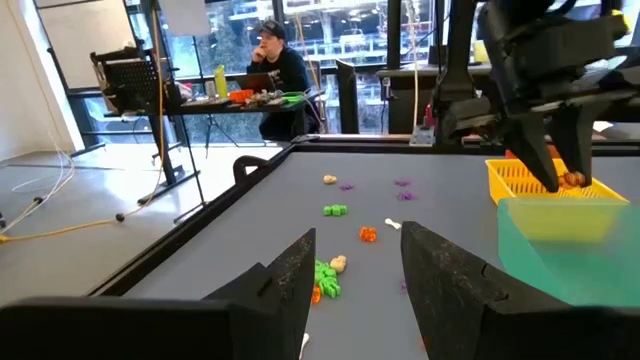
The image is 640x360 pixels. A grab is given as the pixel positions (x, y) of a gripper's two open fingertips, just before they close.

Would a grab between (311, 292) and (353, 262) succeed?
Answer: Yes

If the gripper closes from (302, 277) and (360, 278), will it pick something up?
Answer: Yes

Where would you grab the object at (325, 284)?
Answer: [[311, 276], [347, 279]]

